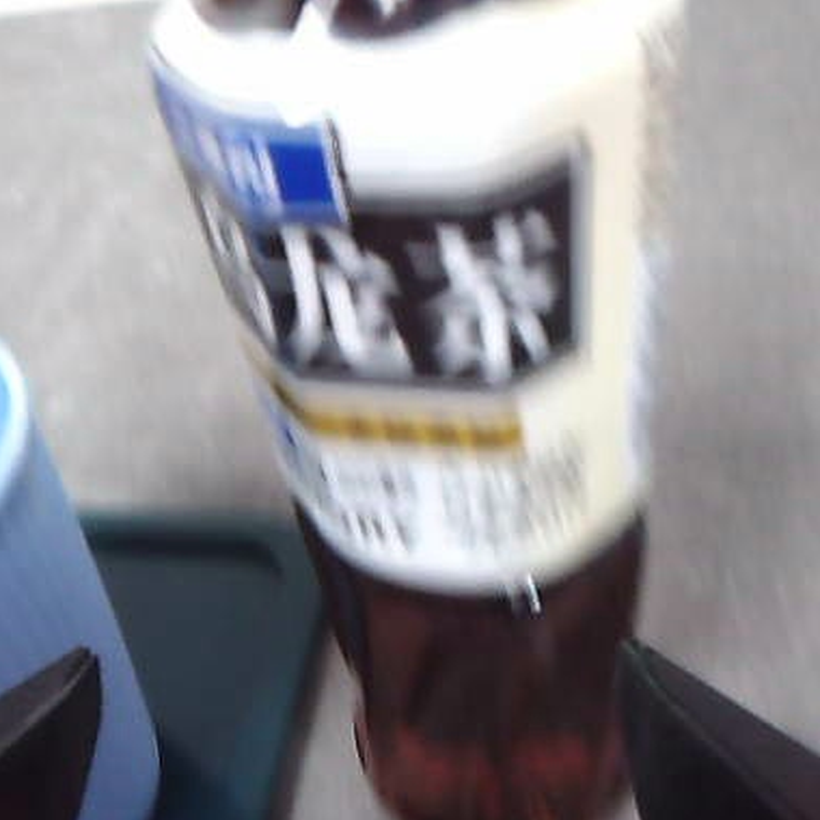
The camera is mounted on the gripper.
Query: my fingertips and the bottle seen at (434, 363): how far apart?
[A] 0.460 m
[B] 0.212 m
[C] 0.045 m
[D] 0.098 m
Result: [C] 0.045 m
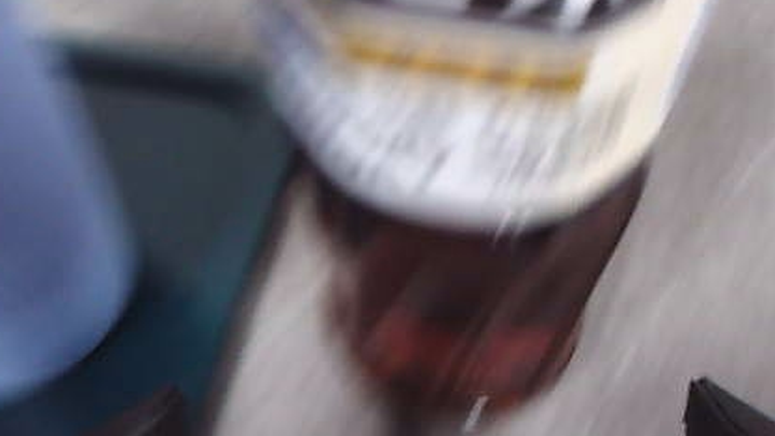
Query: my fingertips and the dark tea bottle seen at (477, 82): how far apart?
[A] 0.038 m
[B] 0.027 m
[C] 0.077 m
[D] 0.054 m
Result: [D] 0.054 m
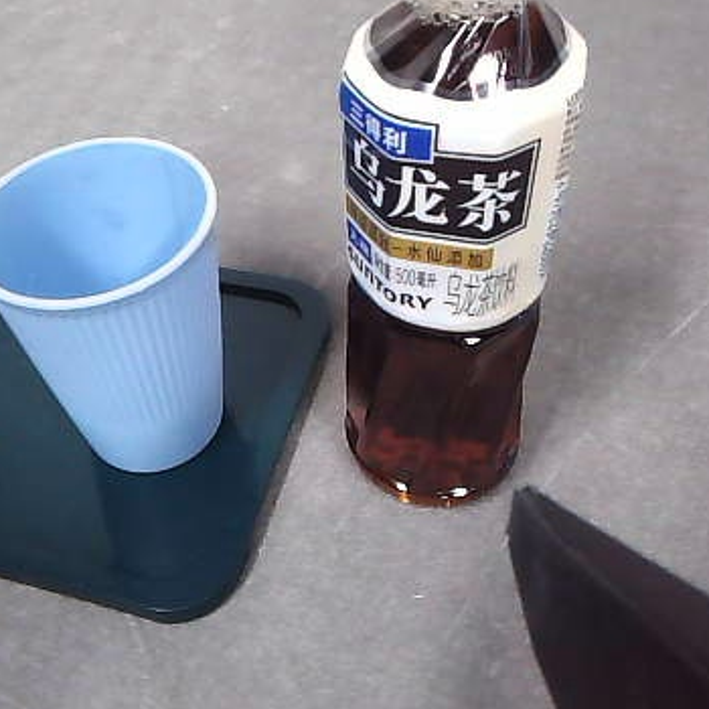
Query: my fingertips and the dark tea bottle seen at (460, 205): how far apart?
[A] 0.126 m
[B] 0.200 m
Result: [A] 0.126 m
